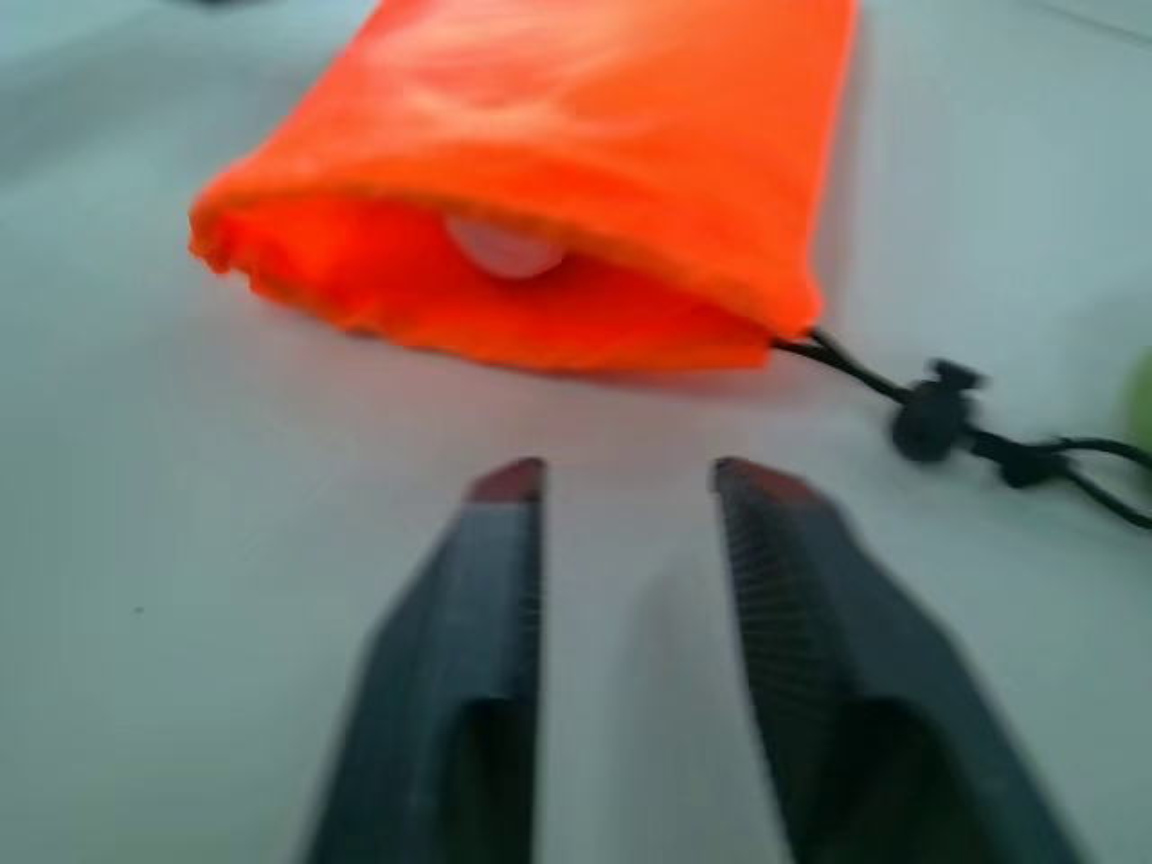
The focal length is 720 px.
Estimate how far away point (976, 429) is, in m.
0.130
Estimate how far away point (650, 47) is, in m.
0.179
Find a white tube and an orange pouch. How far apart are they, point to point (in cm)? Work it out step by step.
White tube: pixel (506, 245), depth ≈ 15.1 cm
Orange pouch: pixel (594, 126), depth ≈ 15.0 cm
Gap across the image ≈ 3.1 cm
Depth gap = 15.1 - 15.0 = 0.1 cm
Total distance = √(gap across the image² + depth gap²) = √(3.1² + 0.1²) = 3.1 cm
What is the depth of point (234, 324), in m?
0.162
